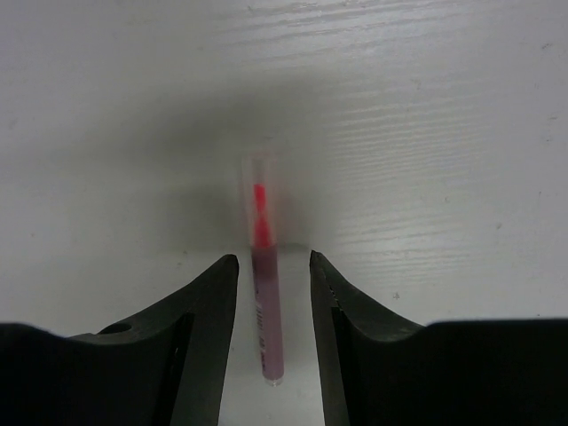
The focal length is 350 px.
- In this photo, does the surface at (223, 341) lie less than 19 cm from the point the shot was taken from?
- Yes.
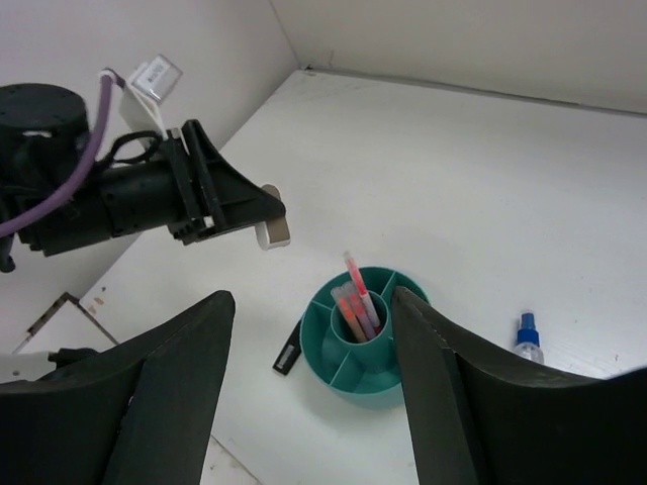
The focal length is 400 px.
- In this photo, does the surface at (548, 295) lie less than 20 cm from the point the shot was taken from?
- No.
